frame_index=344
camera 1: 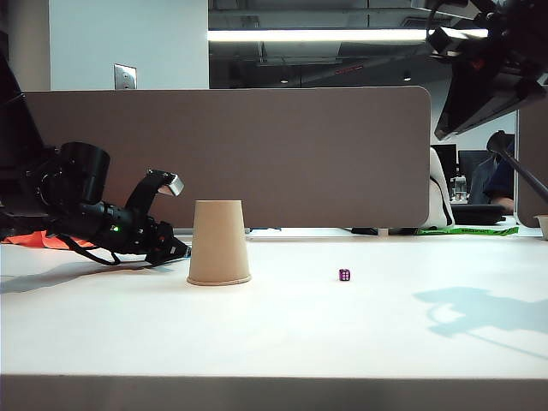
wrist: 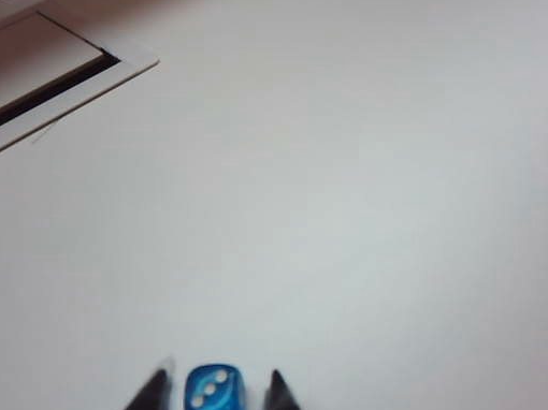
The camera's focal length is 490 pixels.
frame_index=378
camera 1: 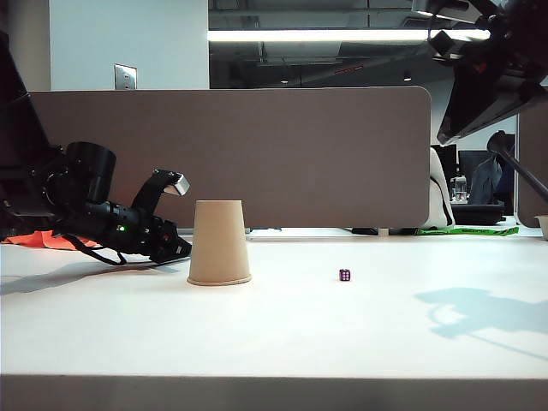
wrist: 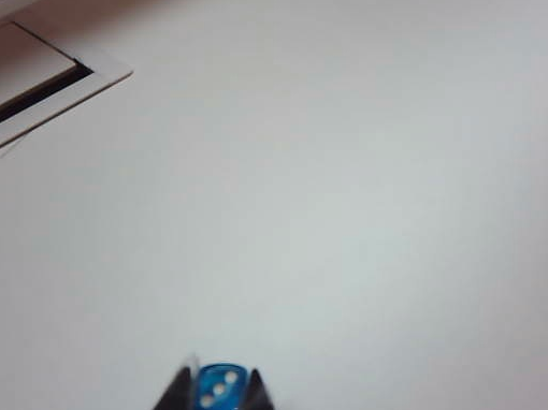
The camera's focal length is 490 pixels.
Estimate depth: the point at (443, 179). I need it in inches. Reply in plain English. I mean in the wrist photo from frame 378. The range from the camera to the point at (443, 179) is 6.0 inches.
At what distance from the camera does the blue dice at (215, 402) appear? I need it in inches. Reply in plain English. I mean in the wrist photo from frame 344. From where the picture was taken, the blue dice at (215, 402) is about 3.9 inches away.
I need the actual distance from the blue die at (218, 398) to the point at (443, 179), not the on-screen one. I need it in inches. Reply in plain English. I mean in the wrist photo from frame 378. The 3D distance between the blue die at (218, 398) and the point at (443, 179) comes to 3.7 inches.
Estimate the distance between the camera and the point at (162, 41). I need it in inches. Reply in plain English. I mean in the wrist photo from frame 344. In camera coordinates, the point at (162, 41) has a depth of 9.2 inches.
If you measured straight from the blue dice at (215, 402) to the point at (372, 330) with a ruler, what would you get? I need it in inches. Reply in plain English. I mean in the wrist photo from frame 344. The 3D distance between the blue dice at (215, 402) and the point at (372, 330) comes to 1.7 inches.
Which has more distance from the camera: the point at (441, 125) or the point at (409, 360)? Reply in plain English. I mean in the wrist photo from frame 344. Ranking the point at (409, 360) and the point at (441, 125) by depth, the farther comes out as the point at (441, 125).
